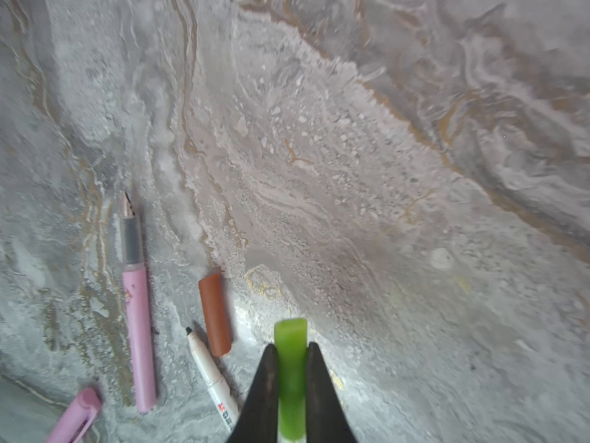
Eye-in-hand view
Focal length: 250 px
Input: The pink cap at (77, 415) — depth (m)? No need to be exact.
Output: Roughly 0.15 m
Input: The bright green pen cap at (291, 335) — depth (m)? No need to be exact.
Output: Roughly 0.09 m
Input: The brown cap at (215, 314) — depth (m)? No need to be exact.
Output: Roughly 0.14 m
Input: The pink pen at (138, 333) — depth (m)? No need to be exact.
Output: Roughly 0.15 m
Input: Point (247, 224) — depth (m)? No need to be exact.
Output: Roughly 0.14 m
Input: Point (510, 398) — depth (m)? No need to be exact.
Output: Roughly 0.13 m
